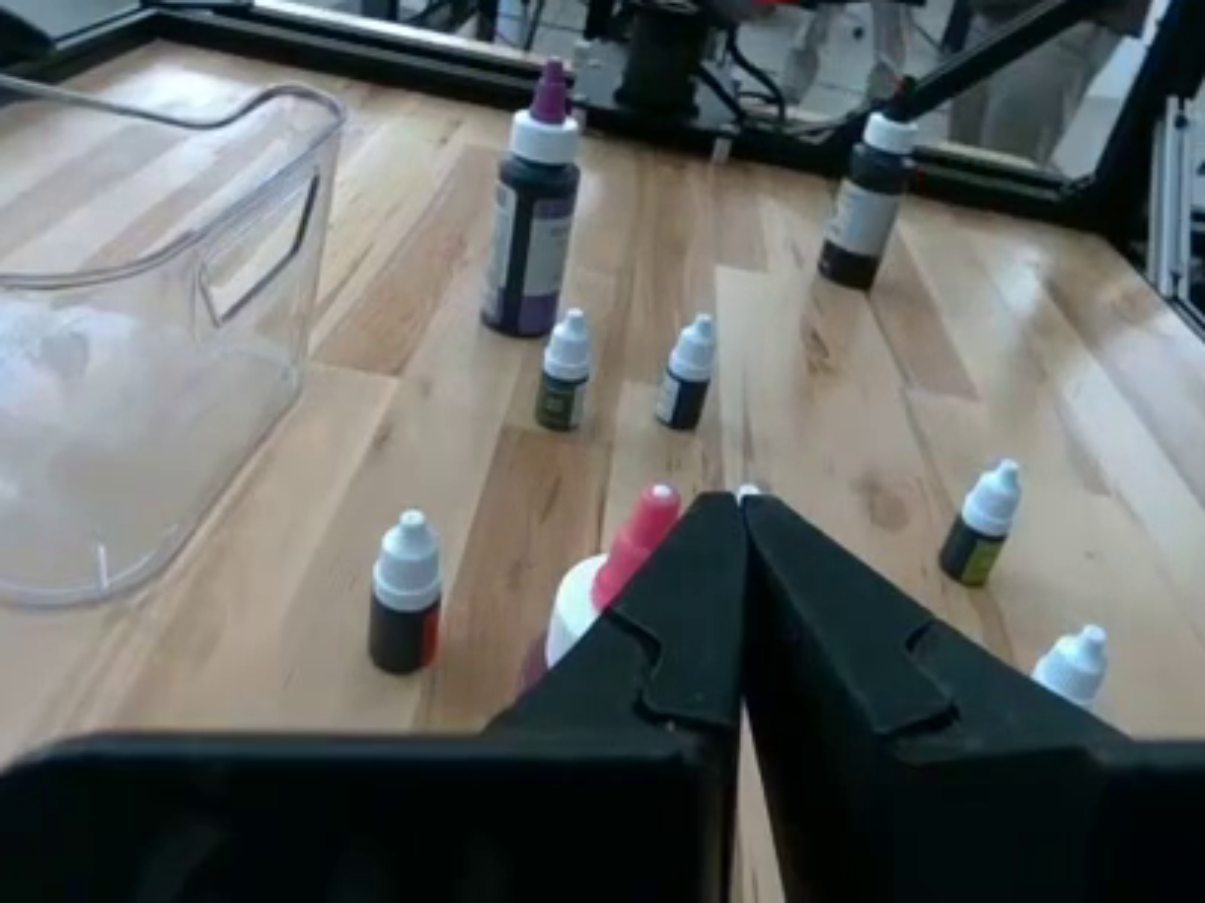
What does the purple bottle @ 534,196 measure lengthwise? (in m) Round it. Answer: 0.12m or so.
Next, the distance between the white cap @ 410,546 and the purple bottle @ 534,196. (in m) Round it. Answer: It comes to 0.19m.
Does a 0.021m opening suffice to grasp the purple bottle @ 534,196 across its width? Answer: nope
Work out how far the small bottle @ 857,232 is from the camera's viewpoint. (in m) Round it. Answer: Approximately 0.54m.
